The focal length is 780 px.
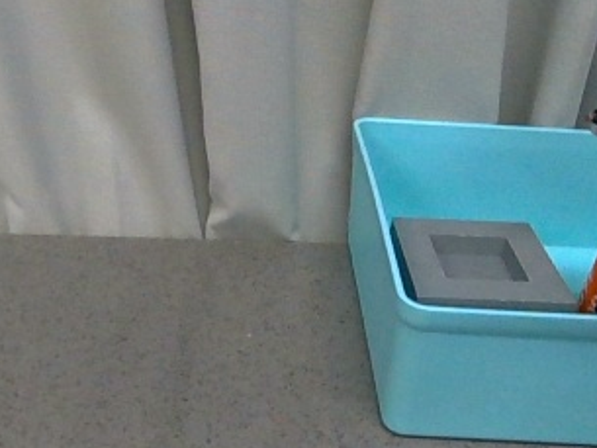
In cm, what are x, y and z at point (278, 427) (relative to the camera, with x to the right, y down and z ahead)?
(-1.2, 12.2, 46.3)

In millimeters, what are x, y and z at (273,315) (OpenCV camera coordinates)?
(-19, 66, 559)

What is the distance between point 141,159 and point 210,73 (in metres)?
0.095

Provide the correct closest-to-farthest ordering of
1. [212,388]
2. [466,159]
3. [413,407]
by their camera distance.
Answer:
1. [413,407]
2. [212,388]
3. [466,159]

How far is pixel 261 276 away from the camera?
23.59 inches

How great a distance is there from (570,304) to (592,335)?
0.123 feet

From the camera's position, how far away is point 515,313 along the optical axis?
0.409m

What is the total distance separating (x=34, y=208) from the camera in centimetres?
61.3

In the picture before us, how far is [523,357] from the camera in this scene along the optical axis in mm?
428

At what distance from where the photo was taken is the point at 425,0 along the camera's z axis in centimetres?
56.4

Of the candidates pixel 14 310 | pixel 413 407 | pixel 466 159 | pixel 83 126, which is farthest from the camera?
pixel 466 159

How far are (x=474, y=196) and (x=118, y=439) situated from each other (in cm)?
35.1

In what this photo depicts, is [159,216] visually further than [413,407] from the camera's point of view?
Yes

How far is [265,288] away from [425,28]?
0.218m

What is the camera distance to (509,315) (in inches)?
16.09

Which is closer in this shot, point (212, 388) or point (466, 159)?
point (212, 388)

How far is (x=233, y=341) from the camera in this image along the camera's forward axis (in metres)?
0.530

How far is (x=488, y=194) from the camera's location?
2.123ft

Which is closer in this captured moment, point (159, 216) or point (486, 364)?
point (486, 364)

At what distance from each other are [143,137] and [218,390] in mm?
212

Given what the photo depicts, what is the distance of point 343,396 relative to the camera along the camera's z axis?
1.621 ft

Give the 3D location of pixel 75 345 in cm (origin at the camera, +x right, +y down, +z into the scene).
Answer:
(-15.0, 8.1, 50.9)

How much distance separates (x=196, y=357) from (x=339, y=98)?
0.230 metres
